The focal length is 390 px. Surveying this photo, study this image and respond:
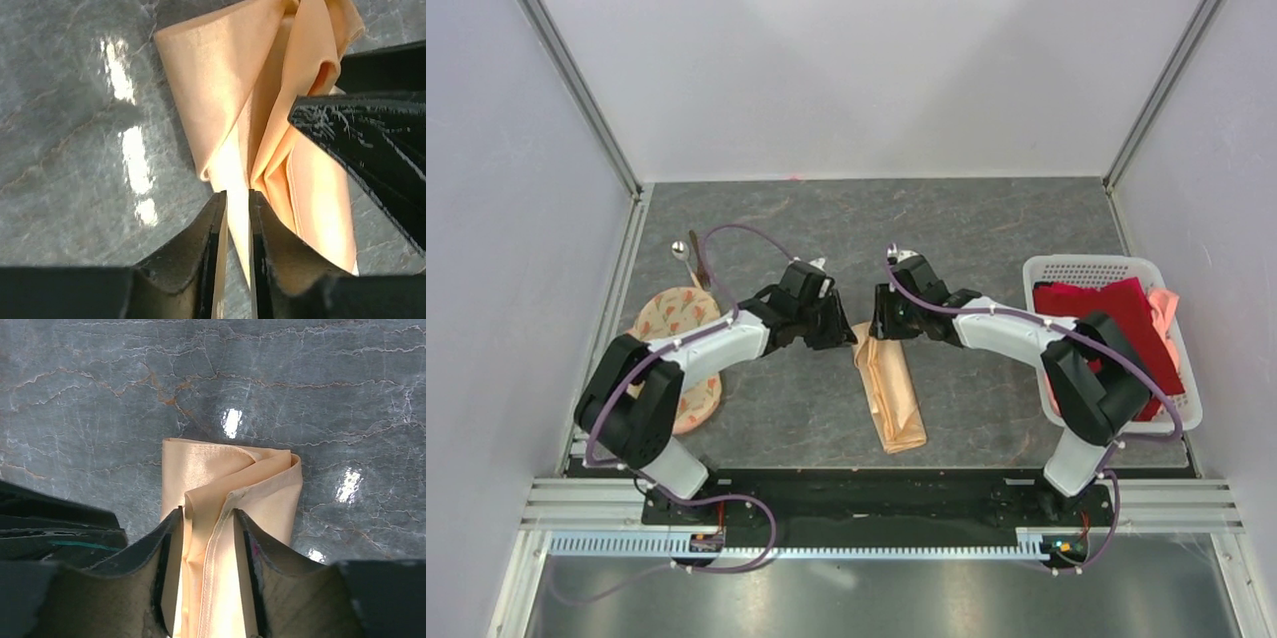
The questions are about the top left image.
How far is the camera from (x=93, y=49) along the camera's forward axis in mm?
169

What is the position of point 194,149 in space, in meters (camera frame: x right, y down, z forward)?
(-0.009, -0.005, 0.193)

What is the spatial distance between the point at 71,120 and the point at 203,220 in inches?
3.59

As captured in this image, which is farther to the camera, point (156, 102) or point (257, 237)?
point (156, 102)

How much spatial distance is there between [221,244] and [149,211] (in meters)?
0.101

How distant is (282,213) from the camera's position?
8.83 inches

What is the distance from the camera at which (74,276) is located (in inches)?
1.40

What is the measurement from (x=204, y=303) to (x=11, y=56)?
5.10 inches

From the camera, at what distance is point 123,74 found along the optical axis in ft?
0.587

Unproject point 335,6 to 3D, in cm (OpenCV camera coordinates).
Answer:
(5.8, -7.3, 17.8)

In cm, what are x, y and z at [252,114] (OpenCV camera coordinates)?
(2.0, -2.3, 19.5)

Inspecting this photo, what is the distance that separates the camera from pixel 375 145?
13.9 cm

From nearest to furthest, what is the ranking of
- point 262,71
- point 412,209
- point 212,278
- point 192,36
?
point 212,278
point 412,209
point 192,36
point 262,71

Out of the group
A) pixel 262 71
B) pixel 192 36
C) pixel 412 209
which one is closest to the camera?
pixel 412 209

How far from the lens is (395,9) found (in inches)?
9.82

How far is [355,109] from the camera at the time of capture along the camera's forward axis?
135 millimetres

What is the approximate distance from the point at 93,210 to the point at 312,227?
0.128 m

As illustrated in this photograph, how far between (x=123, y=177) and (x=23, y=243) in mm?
53

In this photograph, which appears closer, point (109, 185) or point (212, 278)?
point (212, 278)

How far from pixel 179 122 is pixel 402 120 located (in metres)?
0.110

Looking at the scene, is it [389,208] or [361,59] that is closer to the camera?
[389,208]

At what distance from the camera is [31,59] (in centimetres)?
15.9

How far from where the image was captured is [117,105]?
182 millimetres
